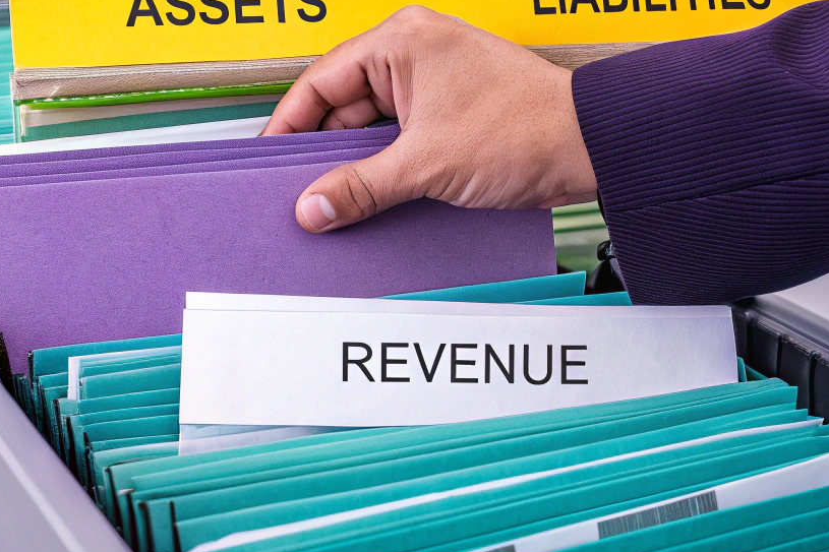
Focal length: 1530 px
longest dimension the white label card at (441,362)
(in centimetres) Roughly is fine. It's 22 cm long.
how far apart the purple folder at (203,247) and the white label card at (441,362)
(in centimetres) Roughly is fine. Around 11 cm.
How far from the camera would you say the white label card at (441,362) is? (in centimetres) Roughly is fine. Estimated at 61 cm.
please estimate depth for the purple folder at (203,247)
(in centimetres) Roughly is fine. 64 cm or so.
